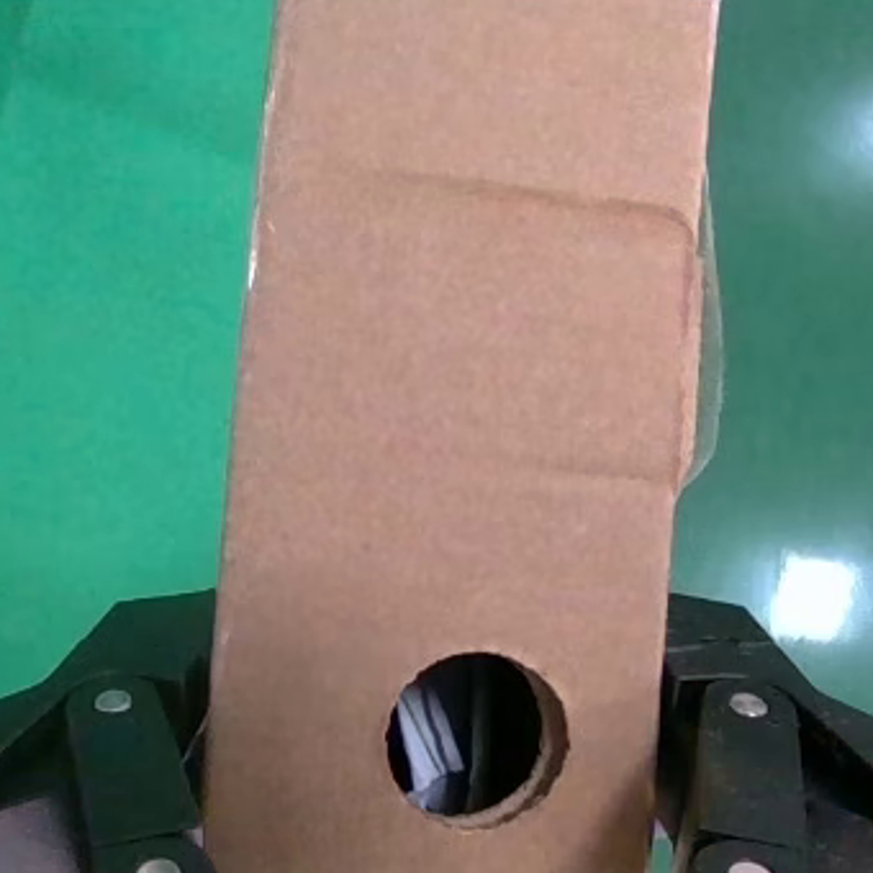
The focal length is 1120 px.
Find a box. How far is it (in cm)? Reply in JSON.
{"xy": [468, 347], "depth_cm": 12.3}
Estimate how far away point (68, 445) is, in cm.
57.1
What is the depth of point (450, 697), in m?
0.13
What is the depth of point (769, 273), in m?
0.73
